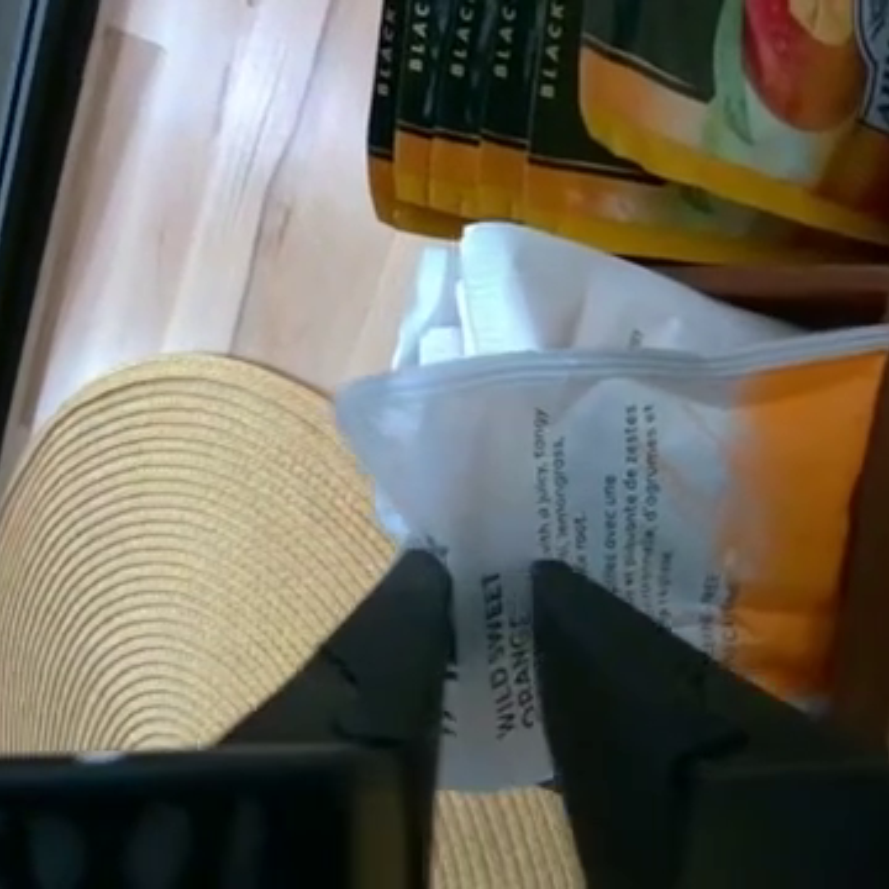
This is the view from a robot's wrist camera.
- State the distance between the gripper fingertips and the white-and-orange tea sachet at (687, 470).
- About 3.0 centimetres straight-line.
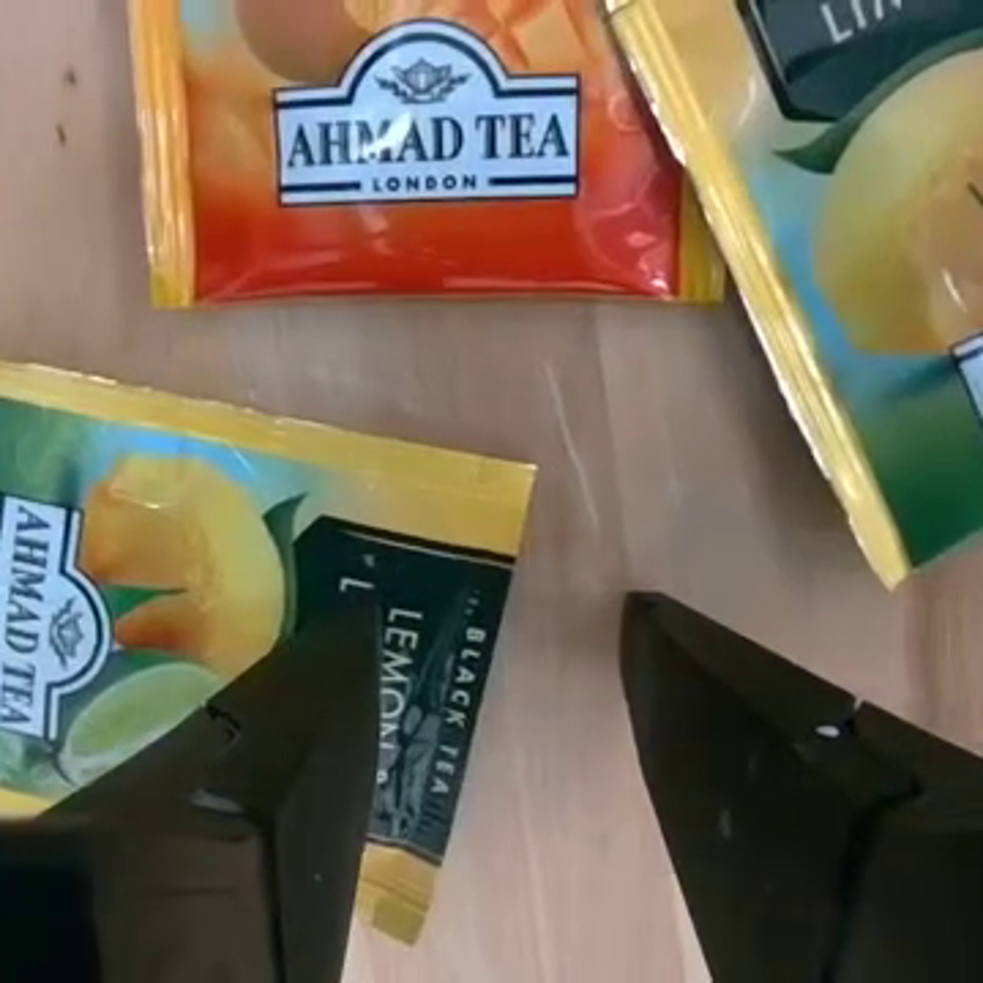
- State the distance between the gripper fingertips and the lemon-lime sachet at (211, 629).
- About 4.0 centimetres straight-line.
